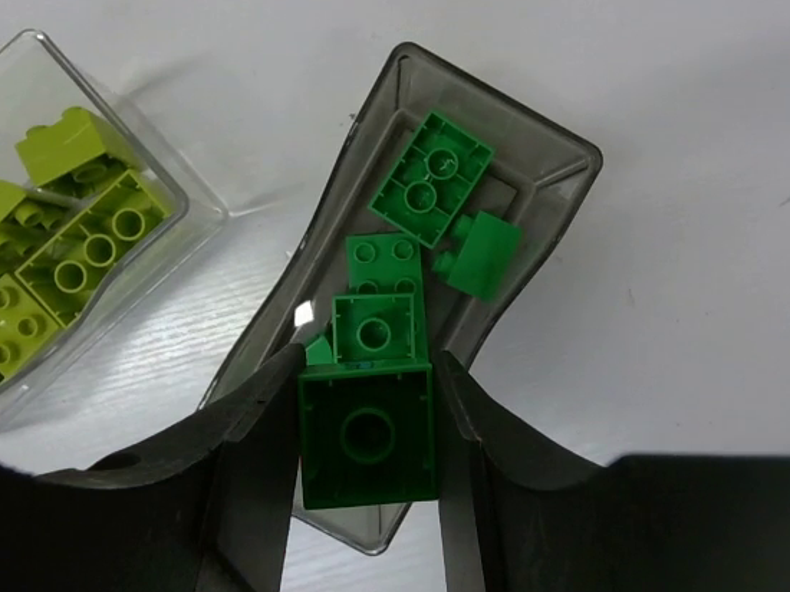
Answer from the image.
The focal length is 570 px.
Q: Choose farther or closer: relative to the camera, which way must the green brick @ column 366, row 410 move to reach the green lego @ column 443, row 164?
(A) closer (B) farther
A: B
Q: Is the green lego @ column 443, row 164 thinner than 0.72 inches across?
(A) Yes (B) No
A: B
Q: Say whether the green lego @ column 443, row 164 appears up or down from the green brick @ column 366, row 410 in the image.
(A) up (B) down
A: A
